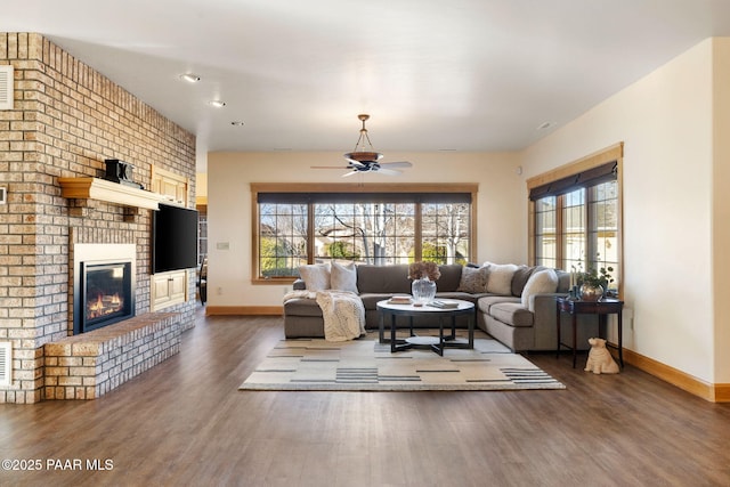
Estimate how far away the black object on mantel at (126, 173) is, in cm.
431.2
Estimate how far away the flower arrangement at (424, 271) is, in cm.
550.4
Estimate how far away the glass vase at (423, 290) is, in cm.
537.1
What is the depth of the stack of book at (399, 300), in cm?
537.5
